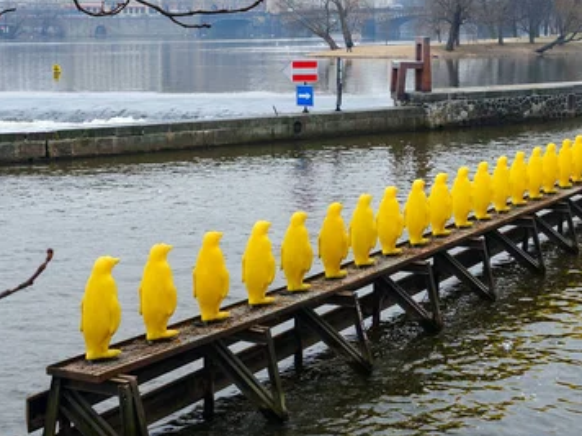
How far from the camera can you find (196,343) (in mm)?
11221

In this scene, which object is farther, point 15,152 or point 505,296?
point 15,152

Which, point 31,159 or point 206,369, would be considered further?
point 31,159

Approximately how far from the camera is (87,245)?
2023 cm

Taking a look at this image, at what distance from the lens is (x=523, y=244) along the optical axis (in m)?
20.5

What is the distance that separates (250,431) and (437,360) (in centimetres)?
326

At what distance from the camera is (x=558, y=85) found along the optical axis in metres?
43.4

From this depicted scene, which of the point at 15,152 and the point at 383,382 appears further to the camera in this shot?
the point at 15,152

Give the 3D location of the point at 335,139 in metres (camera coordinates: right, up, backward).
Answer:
(1.40, 2.44, -35.68)

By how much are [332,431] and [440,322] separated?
400cm

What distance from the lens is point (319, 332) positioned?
43.3 feet

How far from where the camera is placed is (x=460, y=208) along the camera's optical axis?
1715 centimetres

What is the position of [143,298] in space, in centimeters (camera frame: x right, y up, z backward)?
(-142, -77, -1108)

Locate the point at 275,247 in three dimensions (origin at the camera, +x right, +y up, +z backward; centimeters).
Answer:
(-27, -51, -2001)

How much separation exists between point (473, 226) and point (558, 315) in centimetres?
216

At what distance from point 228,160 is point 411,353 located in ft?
56.5

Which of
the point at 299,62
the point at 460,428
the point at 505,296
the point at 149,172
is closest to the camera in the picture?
the point at 460,428

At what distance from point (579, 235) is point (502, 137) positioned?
15.8m

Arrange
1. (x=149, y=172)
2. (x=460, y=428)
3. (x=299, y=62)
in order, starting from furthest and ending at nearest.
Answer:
1. (x=299, y=62)
2. (x=149, y=172)
3. (x=460, y=428)

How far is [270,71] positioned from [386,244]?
64865mm

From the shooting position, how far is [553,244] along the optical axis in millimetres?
21107

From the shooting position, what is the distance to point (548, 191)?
2059cm

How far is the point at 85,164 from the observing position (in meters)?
30.2
